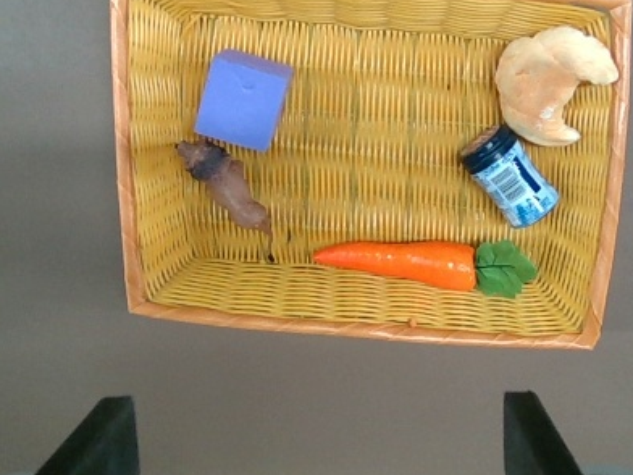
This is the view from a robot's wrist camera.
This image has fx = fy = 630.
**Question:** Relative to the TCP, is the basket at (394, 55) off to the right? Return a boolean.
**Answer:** True

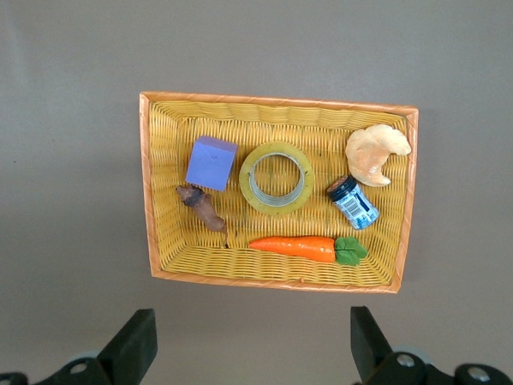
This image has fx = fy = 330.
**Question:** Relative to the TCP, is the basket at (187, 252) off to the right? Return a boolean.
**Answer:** False

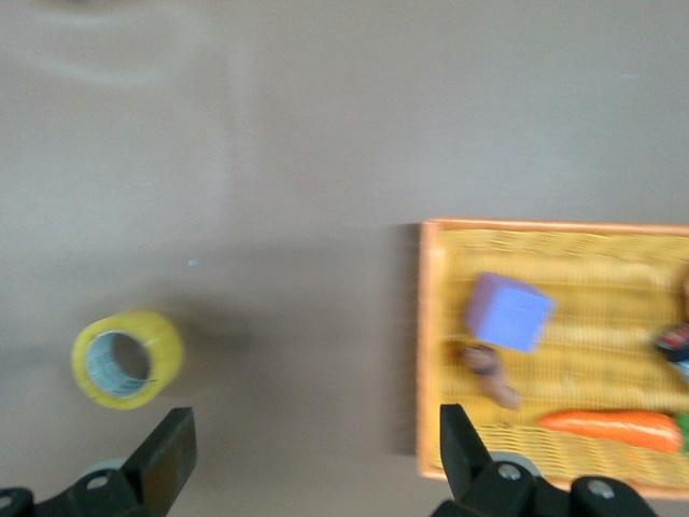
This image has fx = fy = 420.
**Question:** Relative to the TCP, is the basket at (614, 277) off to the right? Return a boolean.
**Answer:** True

